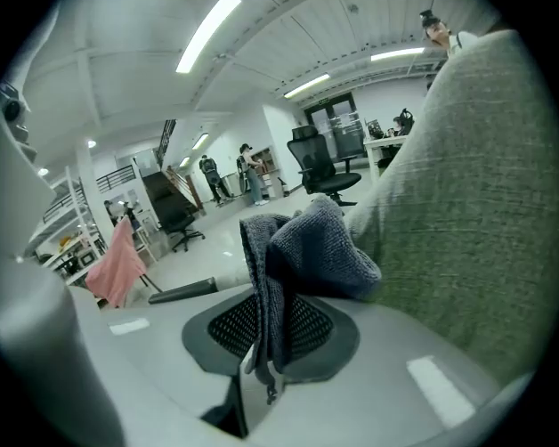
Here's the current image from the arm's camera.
Camera-to-pixel <276, 196> range?
A. 10.4 ft
B. 17.1 ft
A. 10.4 ft
Please give distance of pixel <275, 143> from pixel <268, 158>.
A. 1.3 ft
B. 0.3 ft
C. 0.6 ft
D. 0.2 ft
A. 1.3 ft
Pixel <275, 143>: less than 5 ft from camera?
A. Yes
B. No
B. No
Which is farther from the spot the photo was taken from, pixel <298, 145> or pixel <297, 195>?
A. pixel <298, 145>
B. pixel <297, 195>
B. pixel <297, 195>
